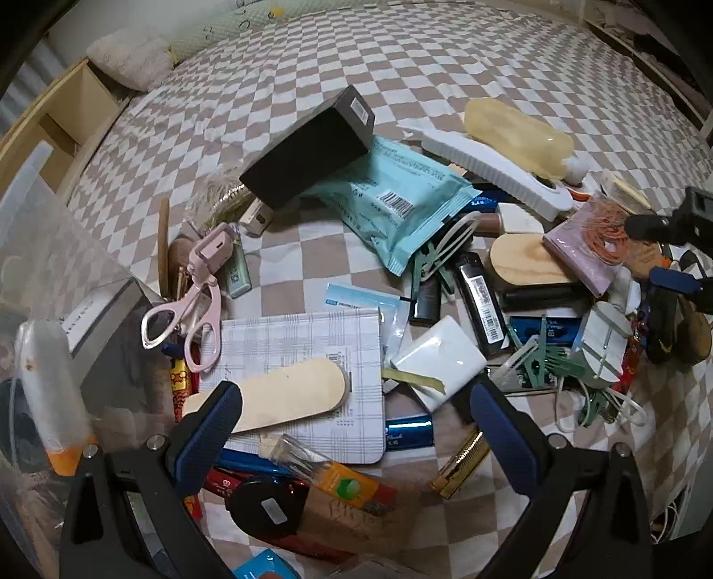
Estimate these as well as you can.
Relative to the camera, is the wooden paddle @ (276,397) nearer than the plaid pouch @ (289,336)? Answer yes or no.

yes

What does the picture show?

A gripper's dark fingers reach over a cluttered assortment of small household items, including packets, boxes and tools, spread on a checkered cloth beside a clear plastic bin.

If you measured from the camera, would the surface at (491,313) or the surface at (260,506) be closer? Tell me briefly.

The closer one is the surface at (260,506).

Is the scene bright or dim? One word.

Dim

From the camera's point of view, is the black box @ (312,147) more than 110 mm away? Answer yes or no.

yes

How far is the plaid pouch @ (289,336) away from the wooden paddle @ (276,397)? Use mm. Tell me briefly.

Straight line: 45 mm.

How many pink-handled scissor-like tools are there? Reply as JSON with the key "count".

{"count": 1}

